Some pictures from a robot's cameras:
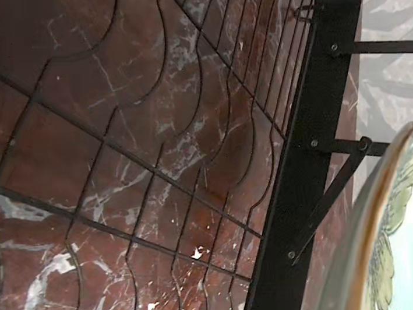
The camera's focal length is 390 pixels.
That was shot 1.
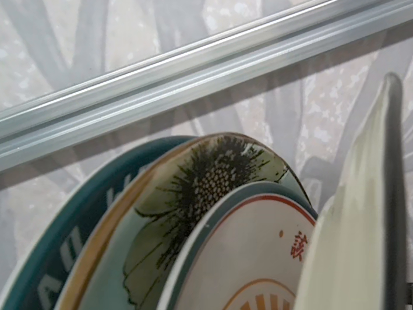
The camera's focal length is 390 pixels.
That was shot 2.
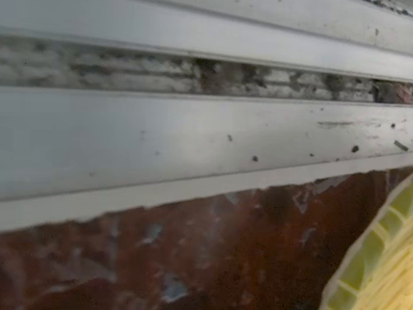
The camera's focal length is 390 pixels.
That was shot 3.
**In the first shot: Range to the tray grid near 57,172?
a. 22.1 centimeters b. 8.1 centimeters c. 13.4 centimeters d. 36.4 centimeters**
a

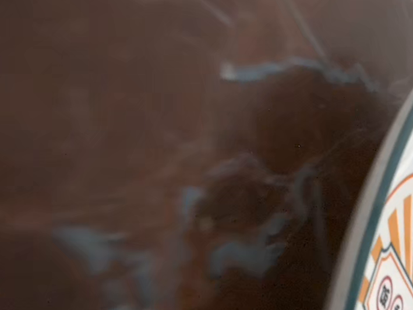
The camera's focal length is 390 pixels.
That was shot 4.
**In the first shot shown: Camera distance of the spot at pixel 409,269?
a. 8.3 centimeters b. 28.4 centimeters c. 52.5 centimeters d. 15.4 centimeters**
d

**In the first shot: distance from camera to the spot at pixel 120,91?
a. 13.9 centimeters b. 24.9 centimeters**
b

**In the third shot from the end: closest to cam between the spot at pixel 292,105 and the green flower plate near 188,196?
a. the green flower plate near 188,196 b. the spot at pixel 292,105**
a

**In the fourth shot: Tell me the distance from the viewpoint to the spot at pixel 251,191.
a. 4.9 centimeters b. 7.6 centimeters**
b

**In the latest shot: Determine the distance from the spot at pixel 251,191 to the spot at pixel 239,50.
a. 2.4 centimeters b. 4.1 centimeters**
a

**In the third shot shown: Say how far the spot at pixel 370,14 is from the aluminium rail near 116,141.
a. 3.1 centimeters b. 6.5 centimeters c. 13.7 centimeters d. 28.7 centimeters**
c

